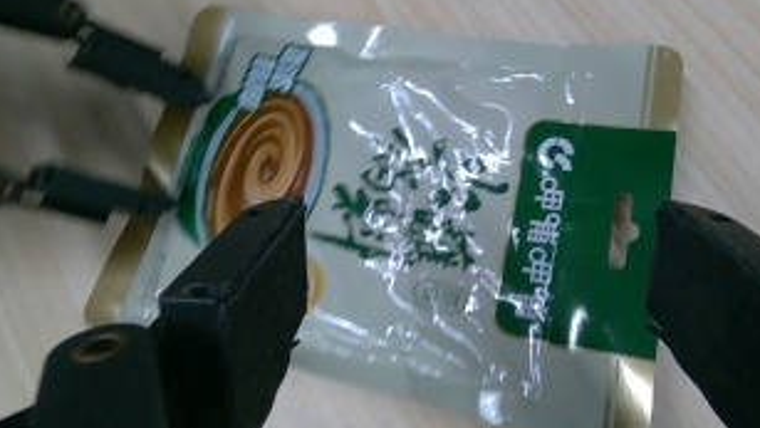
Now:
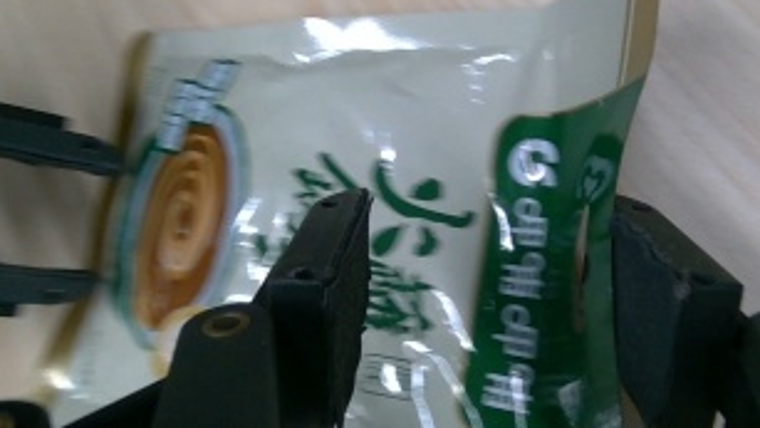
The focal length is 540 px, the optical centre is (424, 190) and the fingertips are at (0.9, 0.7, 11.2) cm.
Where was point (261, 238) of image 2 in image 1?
[342, 188]
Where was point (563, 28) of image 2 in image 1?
[582, 66]
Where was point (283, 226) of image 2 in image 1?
[362, 181]
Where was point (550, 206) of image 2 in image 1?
[568, 184]
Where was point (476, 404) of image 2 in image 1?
[508, 314]
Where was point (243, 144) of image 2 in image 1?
[326, 114]
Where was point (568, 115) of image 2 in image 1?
[587, 127]
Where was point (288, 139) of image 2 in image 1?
[365, 115]
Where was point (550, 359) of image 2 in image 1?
[563, 285]
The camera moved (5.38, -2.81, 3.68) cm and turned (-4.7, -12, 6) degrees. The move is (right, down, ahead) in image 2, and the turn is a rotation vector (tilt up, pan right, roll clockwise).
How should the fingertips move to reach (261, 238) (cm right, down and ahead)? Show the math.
Same point in image 1: (342, 188)
Lens distortion: small
With the camera's turn undone = (342, 188) rotated by (4.7, 12, -6) degrees = (453, 146)
Shift in x = 453 - 261 = 192 px
Pixels from centre = 453 - 424 = 29 px
Depth = (focal length * move right - pixels from centre * move ahead) / shift = (540 * 5.38 - 29 * 3.68) / 192 = (2905.2 - 106.72) / 192 = 2798.48 / 192 = 14.6 cm
Right of the camera = (x - centre x) * depth / focal length = (261 - 424) * 14.6 / 540 = -4.4 cm
Down from the camera = (y - centre y) * depth / focal length = (238 - 190) * 14.6 / 540 = 1.3 cm
From the fingertips = (right, down, depth) - fingertips = (-4.4, 1.3, 14.6) - (0.9, 0.7, 11.2) = (-5.3, 0.6, 3.4) cm
Between the fingers? no
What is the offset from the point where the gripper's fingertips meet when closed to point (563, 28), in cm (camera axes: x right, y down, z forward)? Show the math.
Same point in image 1: (582, 66)
Lens distortion: small
With the camera's turn undone = (582, 66) rotated by (4.7, 12, -6) degrees = (702, -19)
Shift in x = 702 - 563 = 139 px
Pixels from centre = 702 - 424 = 278 px
Depth = (focal length * move right - pixels from centre * move ahead) / shift = (540 * 5.38 - 278 * 3.68) / 139 = (2905.2 - 1023.04) / 139 = 1882.16 / 139 = 13.5 cm
Right of the camera = (x - centre x) * depth / focal length = (563 - 424) * 13.5 / 540 = 3.5 cm
Down from the camera = (y - centre y) * depth / focal length = (28 - 190) * 13.5 / 540 = -4.0 cm
From the fingertips = (right, down, depth) - fingertips = (3.5, -4.0, 13.5) - (0.9, 0.7, 11.2) = (2.6, -4.7, 2.3) cm
Between the fingers? no
